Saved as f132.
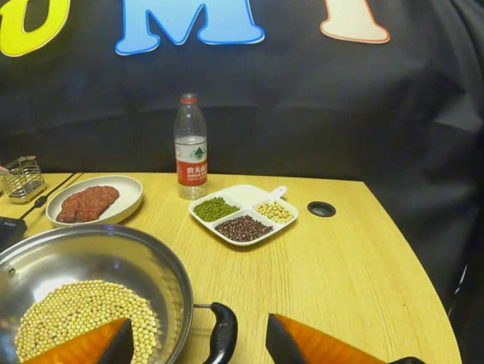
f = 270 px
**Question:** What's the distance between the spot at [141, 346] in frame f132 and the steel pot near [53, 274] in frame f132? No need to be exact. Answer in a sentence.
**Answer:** The 3D distance between the spot at [141, 346] in frame f132 and the steel pot near [53, 274] in frame f132 comes to 17cm.

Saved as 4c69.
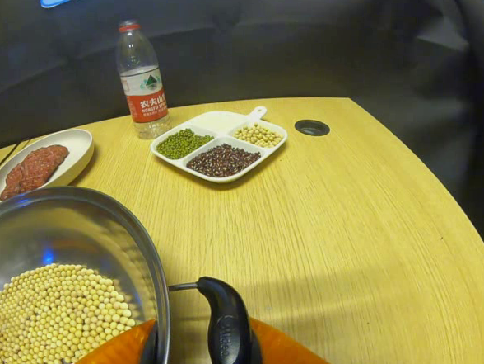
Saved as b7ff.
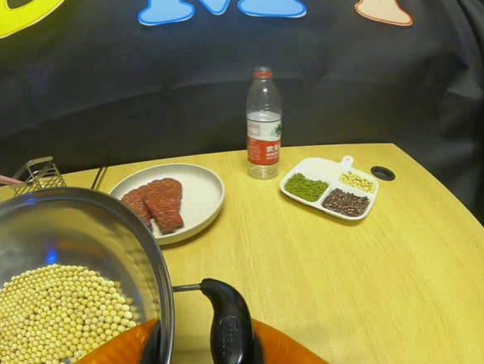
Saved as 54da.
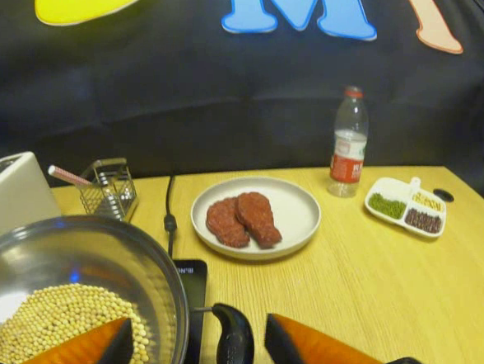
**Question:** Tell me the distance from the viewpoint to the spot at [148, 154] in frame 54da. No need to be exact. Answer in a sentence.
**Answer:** The scene depth at the spot at [148, 154] in frame 54da is 55cm.

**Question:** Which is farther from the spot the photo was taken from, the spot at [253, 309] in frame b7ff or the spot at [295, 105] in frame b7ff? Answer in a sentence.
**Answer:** Out of the spot at [253, 309] in frame b7ff and the spot at [295, 105] in frame b7ff, the one further from the camera is the spot at [295, 105] in frame b7ff.

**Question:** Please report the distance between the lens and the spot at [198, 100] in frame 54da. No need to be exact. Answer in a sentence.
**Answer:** The camera sees the spot at [198, 100] in frame 54da at a depth of 51cm.

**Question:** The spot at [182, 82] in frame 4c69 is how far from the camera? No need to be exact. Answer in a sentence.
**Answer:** The scene depth at the spot at [182, 82] in frame 4c69 is 47cm.

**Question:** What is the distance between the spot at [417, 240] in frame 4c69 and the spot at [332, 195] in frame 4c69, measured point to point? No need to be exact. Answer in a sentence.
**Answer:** The Euclidean distance from the spot at [417, 240] in frame 4c69 to the spot at [332, 195] in frame 4c69 measures 11cm.

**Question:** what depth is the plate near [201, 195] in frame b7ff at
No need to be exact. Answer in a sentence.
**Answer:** The range from the camera to the plate near [201, 195] in frame b7ff is 44cm.

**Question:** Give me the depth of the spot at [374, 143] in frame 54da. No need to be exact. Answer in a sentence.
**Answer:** The camera is separated from the spot at [374, 143] in frame 54da by 57cm.

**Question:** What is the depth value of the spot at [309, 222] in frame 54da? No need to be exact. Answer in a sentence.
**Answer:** Along the camera's viewing axis, the spot at [309, 222] in frame 54da is 40cm out.

